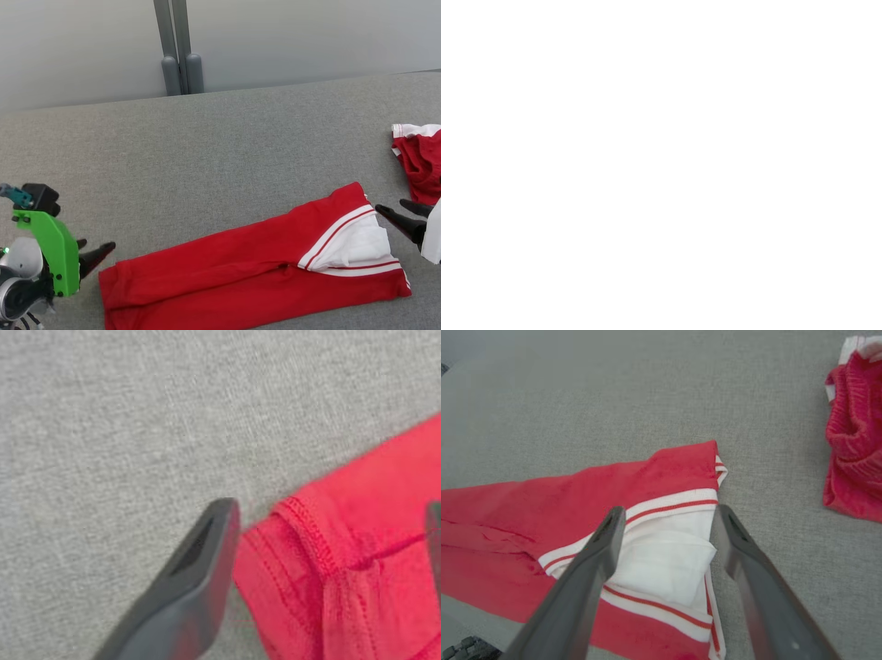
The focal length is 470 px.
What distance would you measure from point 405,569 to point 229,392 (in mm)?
101

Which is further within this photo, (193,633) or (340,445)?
(340,445)

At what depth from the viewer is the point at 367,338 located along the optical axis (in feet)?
0.658

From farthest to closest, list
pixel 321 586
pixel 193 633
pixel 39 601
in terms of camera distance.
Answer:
1. pixel 39 601
2. pixel 321 586
3. pixel 193 633

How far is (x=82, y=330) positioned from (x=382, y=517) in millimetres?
140

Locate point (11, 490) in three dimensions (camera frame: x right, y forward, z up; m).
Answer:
(-0.076, 0.190, 0.002)

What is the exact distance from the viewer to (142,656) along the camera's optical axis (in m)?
0.074

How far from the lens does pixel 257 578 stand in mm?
172

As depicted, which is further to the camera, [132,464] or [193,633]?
[132,464]

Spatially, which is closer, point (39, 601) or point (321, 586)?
point (321, 586)

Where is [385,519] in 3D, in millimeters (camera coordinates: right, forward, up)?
(67, 181, -10)

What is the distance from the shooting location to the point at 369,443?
0.649ft

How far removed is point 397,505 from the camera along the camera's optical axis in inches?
7.18

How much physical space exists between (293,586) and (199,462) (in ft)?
0.205

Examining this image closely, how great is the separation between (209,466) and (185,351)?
48 mm

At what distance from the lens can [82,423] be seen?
0.632ft

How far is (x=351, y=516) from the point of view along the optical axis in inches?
7.06

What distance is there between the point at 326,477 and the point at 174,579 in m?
0.114

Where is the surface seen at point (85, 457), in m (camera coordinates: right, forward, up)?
(-0.050, 0.192, 0.014)

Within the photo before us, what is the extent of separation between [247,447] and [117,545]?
6.4 centimetres

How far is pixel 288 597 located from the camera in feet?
0.561

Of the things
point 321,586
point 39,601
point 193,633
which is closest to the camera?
point 193,633

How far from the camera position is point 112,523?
0.191 metres
